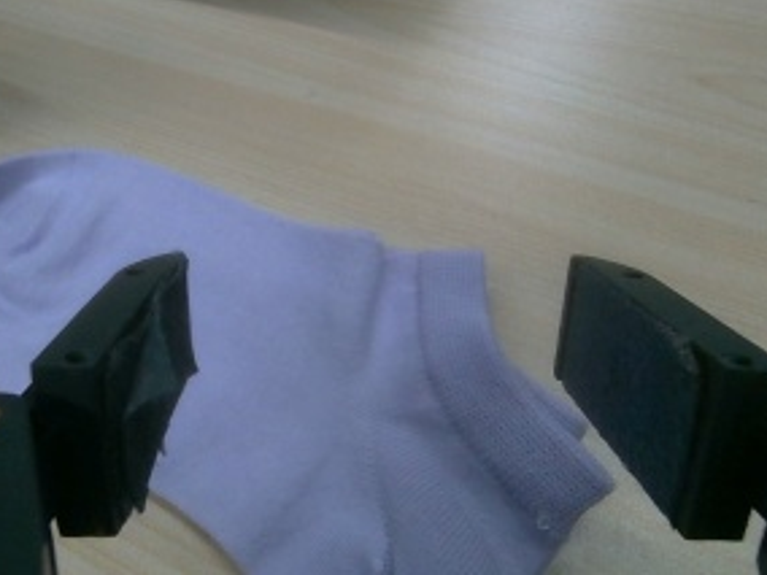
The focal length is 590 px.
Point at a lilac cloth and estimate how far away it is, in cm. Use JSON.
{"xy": [374, 454], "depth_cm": 14.0}
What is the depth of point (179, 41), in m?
0.25
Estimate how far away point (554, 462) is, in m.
0.13
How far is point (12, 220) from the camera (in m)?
0.19
